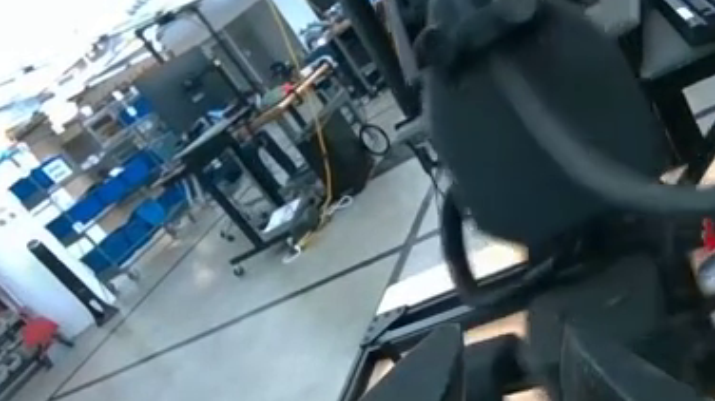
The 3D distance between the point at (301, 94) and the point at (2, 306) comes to 3151 mm.
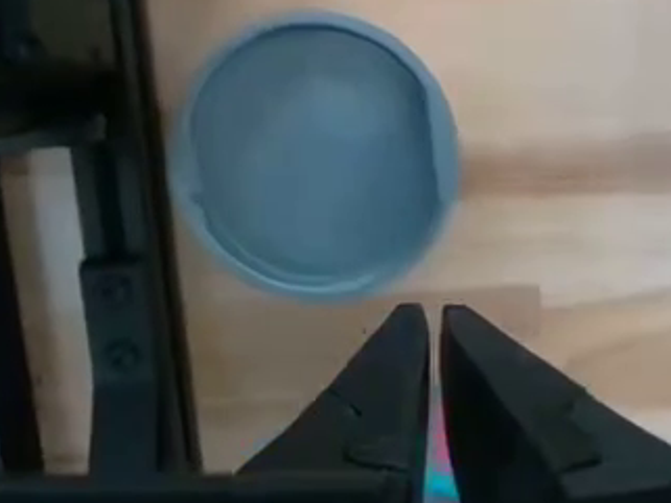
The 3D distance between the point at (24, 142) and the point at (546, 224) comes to 155 mm.
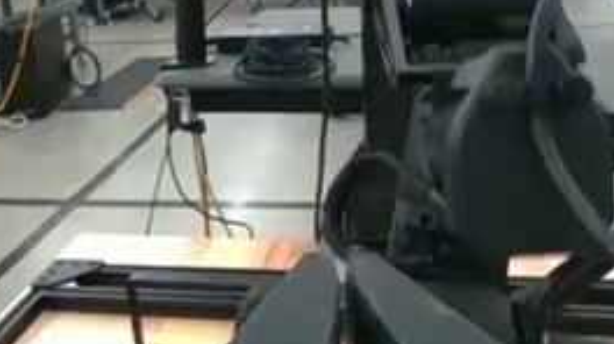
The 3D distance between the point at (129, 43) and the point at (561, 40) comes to 5934 mm.
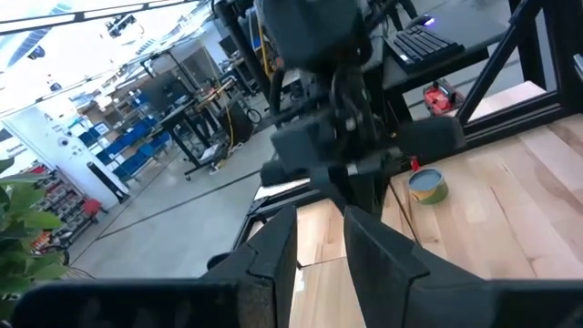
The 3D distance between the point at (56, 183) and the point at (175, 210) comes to 2604 mm.
